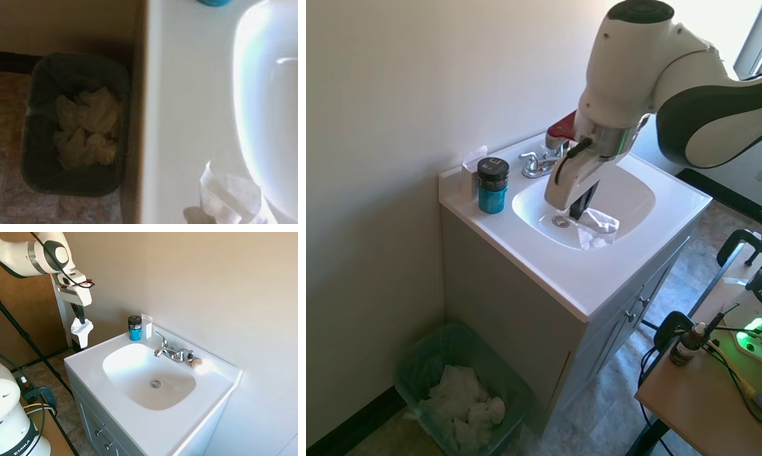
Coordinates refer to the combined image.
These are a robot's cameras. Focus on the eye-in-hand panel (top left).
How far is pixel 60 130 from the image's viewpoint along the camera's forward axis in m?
0.920

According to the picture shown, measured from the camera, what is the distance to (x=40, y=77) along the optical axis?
75.4 cm

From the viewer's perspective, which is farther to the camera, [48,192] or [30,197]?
[30,197]

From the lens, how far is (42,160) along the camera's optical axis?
79.8 cm

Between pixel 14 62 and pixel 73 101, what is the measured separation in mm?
307

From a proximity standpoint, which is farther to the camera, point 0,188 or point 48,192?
point 0,188

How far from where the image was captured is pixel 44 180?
731 mm

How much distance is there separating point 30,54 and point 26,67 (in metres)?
0.088

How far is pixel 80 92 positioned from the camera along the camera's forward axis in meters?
0.960

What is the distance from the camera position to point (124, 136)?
2.519 ft

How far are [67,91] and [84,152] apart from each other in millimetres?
210

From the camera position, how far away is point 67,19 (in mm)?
711

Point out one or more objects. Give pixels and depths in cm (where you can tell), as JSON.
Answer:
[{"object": "tissue", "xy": [230, 196]}, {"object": "trash bin", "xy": [47, 177], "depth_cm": 75.5}]

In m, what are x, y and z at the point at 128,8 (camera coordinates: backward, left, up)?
(-0.624, 0.053, 0.233)

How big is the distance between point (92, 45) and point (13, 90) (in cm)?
43.5

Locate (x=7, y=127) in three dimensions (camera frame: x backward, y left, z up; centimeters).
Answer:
(-105.7, 54.7, -5.2)

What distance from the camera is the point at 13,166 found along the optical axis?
103.9 centimetres
